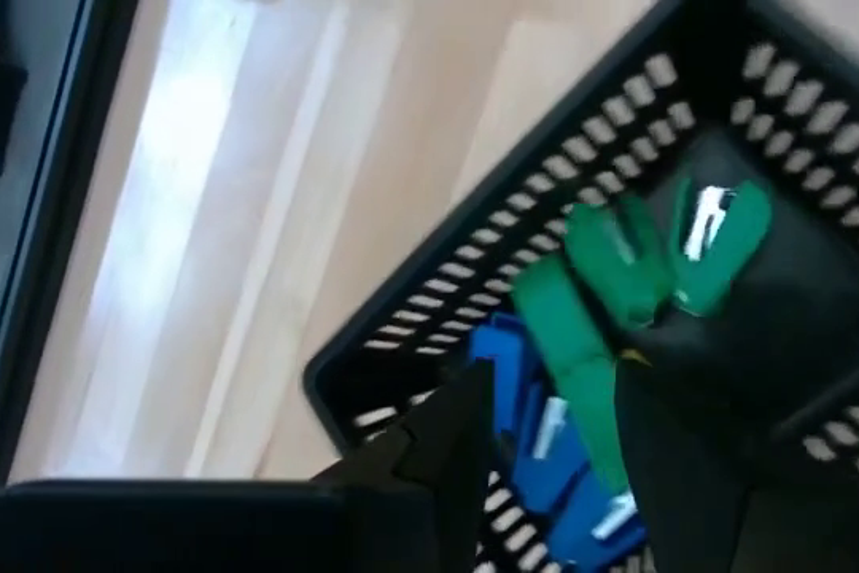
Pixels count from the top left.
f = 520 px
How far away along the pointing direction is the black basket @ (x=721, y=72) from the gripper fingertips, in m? About 0.048 metres.
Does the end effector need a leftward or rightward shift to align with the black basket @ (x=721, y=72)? Right.
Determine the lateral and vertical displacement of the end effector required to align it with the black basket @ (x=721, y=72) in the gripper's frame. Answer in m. Right 0.046 metres / up 0.064 metres.
